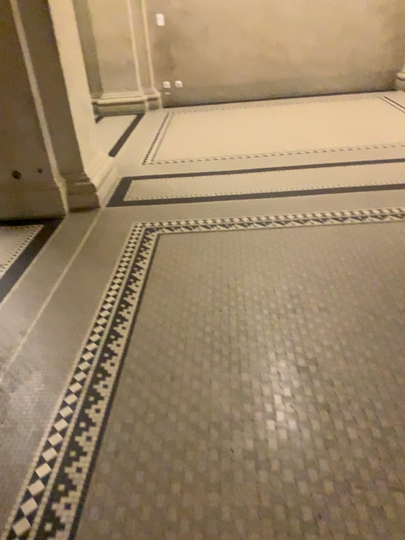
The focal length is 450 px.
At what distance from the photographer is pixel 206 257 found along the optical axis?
8.66ft

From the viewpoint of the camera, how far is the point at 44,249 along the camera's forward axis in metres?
2.89

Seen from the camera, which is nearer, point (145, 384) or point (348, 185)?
point (145, 384)

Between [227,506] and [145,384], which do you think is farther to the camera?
[145,384]

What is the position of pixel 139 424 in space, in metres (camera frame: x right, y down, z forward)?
(-0.23, 0.58, 1.61)

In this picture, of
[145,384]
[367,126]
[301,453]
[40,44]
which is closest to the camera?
[301,453]

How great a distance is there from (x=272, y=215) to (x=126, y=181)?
1478 mm

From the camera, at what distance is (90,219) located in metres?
3.26

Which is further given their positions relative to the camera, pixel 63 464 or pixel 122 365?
pixel 122 365

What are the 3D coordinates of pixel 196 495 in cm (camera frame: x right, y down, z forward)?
(-2, 70, 136)

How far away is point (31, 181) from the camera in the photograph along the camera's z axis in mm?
3328

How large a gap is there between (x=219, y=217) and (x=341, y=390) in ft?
5.58

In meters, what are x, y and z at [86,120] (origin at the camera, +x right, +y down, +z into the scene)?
(-0.93, -1.16, 3.61)

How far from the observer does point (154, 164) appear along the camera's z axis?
4281 millimetres

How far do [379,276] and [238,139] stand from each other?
2.85 m

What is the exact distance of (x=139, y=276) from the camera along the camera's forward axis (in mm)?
2498

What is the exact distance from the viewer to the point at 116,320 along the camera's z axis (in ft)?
7.09

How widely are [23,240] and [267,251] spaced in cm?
165

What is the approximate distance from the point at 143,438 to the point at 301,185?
8.33 feet

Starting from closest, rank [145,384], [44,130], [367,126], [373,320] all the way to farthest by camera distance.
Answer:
1. [145,384]
2. [373,320]
3. [44,130]
4. [367,126]

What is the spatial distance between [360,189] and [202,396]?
7.61 ft

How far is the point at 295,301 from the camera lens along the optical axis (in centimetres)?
220

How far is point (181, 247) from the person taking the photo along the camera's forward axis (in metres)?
2.77
